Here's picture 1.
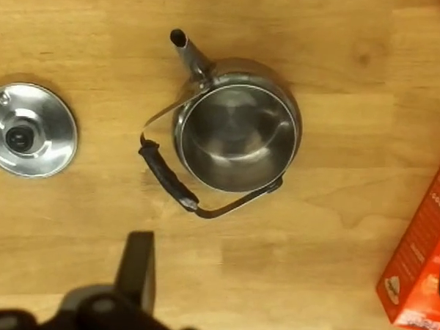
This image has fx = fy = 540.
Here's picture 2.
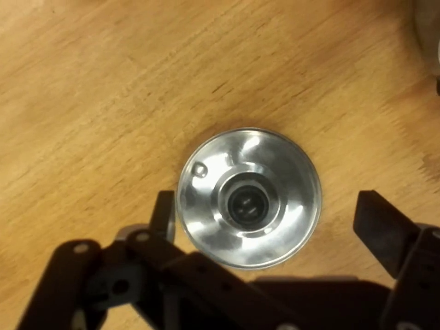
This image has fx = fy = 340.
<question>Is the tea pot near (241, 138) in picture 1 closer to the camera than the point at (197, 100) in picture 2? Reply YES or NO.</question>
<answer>NO.</answer>
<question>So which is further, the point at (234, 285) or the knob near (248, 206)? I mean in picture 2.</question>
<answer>The knob near (248, 206).</answer>
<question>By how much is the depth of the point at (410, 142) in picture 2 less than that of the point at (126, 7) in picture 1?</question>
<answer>25.0 cm.</answer>
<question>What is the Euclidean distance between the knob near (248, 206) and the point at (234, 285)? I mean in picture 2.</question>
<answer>12.9 cm.</answer>
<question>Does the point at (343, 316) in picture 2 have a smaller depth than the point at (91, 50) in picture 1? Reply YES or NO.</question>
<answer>YES.</answer>
